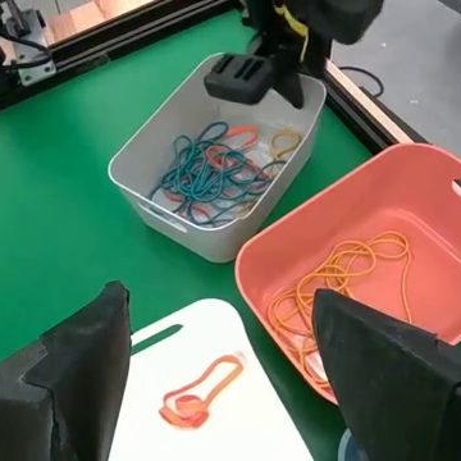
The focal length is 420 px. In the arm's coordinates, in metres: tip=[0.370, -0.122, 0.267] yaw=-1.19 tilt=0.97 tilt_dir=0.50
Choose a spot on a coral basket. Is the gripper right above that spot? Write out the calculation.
Coral basket: pixel (400, 277)
Where the gripper would land: (260, 442)
Offset right in the image ≈ 0.137 m
Offset up in the image ≈ 0.129 m
Image right, in the arm's axes = (cos(yaw), sin(yaw)) = (cos(-1.19), sin(-1.19)) = (0.372, -0.928)
Image up, in the arm's axes = (-sin(yaw), cos(yaw)) = (0.928, 0.372)
Move = offset right × image right + offset up × image up = 0.137 × (0.372, -0.928) + 0.129 × (0.928, 0.372) = (0.171, -0.079) m
New position = tip + move = (0.370, -0.122) + (0.171, -0.079) = (0.541, -0.201) m
Length of the move = √(0.171² + (-0.079)²) = 0.188 m
Lined up (within 0.02 m)? 0.188 ≥ 0.02, so no
